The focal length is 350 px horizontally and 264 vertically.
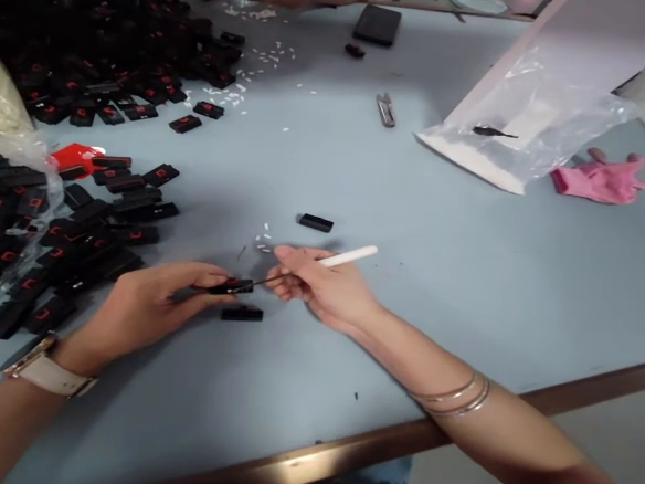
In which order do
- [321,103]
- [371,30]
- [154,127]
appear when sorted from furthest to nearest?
1. [371,30]
2. [321,103]
3. [154,127]

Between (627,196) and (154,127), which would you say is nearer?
(154,127)

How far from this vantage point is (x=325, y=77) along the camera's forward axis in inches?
21.25

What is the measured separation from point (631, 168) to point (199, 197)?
0.622 m

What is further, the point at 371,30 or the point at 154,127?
the point at 371,30

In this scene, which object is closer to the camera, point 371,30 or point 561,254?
point 561,254

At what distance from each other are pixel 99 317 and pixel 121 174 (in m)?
0.223

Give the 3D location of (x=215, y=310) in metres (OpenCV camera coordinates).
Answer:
(-0.098, 0.080, 0.325)

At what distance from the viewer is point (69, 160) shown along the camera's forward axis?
37.2 cm

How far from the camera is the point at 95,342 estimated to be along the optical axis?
0.858 ft

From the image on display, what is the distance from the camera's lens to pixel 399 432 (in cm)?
33.0

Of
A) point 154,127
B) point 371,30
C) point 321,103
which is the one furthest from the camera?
point 371,30

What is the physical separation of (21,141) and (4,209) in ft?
0.319

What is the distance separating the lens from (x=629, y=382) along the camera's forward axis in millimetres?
436

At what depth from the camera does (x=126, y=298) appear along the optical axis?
0.261 metres

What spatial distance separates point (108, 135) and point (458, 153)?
18.67 inches

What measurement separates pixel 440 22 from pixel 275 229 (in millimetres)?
758

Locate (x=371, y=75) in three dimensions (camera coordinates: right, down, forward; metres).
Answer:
(0.085, -0.381, 0.572)

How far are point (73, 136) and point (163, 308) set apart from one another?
31.9 centimetres

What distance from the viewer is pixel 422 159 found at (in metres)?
0.499

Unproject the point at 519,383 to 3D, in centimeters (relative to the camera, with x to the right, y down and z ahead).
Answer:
(20.3, 19.0, 38.9)

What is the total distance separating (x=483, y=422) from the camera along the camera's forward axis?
301mm

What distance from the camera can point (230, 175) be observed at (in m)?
0.415
